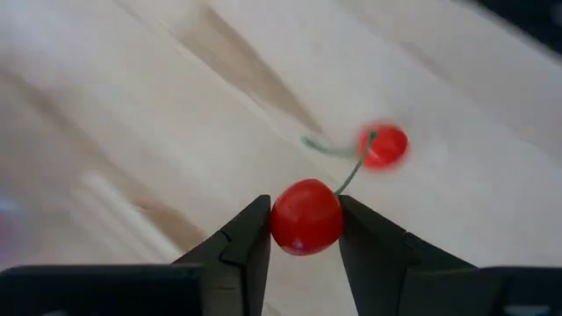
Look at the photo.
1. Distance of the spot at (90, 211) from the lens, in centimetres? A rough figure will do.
It's about 17 cm away.
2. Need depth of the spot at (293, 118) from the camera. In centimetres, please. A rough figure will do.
Around 17 cm.
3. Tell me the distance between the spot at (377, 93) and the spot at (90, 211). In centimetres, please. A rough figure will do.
Around 18 cm, point to point.
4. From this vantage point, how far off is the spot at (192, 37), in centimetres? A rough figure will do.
About 18 cm.
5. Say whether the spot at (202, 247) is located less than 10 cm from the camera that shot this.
Yep
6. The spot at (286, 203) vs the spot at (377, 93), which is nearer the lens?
the spot at (286, 203)
